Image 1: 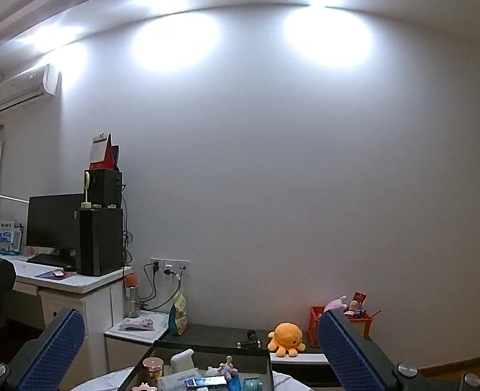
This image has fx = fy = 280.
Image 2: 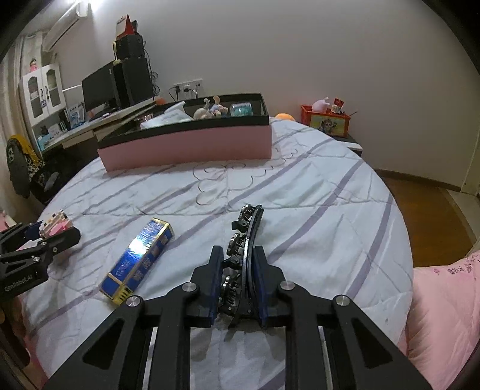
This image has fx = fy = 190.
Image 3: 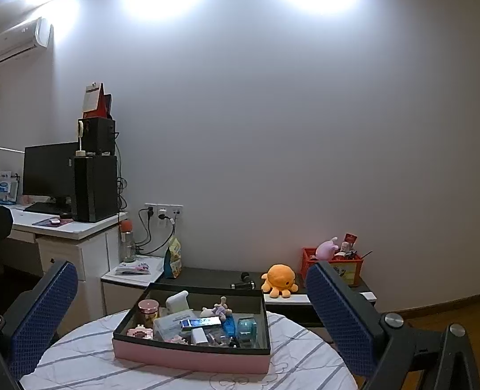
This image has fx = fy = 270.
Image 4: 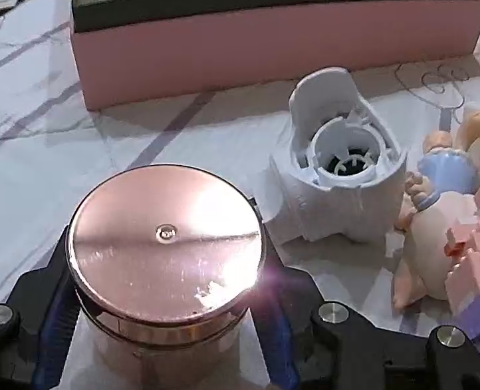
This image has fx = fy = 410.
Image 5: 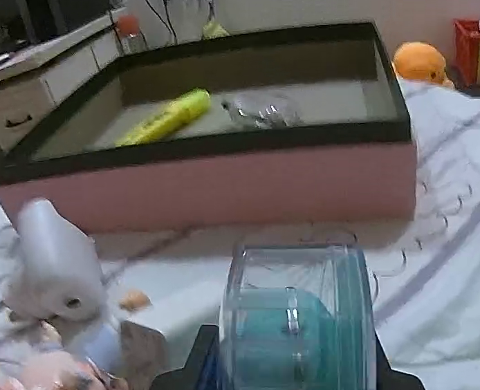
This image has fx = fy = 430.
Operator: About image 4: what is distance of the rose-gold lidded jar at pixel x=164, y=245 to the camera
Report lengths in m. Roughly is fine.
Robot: ~0.1 m.
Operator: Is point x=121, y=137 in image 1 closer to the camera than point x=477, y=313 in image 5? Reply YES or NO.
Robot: NO.
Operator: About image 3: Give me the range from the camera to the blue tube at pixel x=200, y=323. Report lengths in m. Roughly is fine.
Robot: ~0.5 m.
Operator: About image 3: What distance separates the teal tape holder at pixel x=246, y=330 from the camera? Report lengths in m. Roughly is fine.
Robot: ~0.5 m.
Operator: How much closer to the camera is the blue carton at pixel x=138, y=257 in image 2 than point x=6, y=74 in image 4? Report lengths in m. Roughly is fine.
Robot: 0.1 m.
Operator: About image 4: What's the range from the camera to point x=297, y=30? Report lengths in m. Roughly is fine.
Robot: ~0.2 m.
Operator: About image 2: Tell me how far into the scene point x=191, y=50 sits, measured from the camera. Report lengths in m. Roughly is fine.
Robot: ~1.0 m.
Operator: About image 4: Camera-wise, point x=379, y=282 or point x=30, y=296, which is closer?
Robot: Point x=30, y=296.
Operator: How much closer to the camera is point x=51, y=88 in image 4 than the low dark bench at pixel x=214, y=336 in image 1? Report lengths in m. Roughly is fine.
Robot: 1.2 m.
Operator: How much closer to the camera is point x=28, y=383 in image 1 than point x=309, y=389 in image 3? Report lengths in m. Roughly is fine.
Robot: 0.3 m.
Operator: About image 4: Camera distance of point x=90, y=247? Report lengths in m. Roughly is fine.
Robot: ~0.1 m.
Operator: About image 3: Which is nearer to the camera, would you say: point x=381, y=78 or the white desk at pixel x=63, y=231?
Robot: The white desk at pixel x=63, y=231.
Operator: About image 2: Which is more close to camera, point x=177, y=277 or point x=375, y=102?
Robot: Point x=177, y=277.
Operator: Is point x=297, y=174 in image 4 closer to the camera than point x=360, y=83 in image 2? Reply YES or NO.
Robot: YES.
